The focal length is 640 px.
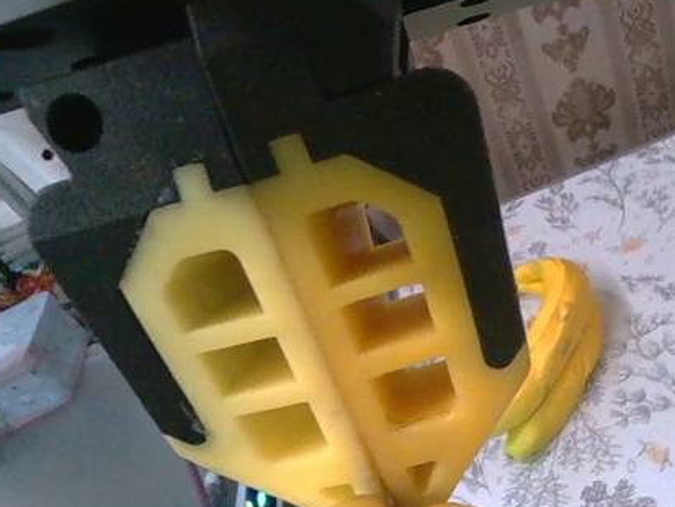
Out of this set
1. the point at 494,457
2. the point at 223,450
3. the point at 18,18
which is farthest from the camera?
the point at 494,457

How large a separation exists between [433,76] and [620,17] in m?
0.644

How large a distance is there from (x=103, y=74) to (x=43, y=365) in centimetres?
71.3

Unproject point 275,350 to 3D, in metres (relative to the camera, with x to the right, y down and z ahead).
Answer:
(-0.008, 0.013, 0.089)

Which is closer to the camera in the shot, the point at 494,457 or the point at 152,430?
the point at 494,457

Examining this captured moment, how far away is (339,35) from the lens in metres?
0.064

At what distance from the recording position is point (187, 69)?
70mm

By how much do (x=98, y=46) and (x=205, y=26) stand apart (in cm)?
1.7

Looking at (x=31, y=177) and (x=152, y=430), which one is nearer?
(x=31, y=177)

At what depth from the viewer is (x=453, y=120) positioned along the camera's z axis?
6.6 cm

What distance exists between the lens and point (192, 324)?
8.0cm

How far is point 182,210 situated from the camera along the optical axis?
7.2 cm

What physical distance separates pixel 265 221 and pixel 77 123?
2.4 centimetres

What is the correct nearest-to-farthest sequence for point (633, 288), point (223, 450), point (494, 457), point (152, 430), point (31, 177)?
point (223, 450), point (31, 177), point (494, 457), point (633, 288), point (152, 430)

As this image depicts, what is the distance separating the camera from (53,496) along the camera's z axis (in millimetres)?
619

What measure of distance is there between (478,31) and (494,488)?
43.1 centimetres

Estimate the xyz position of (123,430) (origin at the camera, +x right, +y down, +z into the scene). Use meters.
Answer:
(-0.212, 0.177, 0.647)

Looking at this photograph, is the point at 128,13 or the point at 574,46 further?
the point at 574,46

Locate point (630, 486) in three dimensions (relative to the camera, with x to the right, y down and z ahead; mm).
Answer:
(174, 139, 357)

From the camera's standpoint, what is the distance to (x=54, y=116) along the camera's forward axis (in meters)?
0.075

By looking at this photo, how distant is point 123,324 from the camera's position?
0.080 meters

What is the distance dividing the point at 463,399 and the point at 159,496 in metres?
0.529

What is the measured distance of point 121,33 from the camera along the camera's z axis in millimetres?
74
